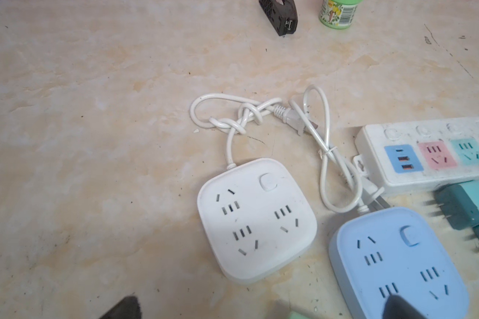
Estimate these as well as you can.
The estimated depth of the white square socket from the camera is 9 in.
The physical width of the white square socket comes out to 4 in.
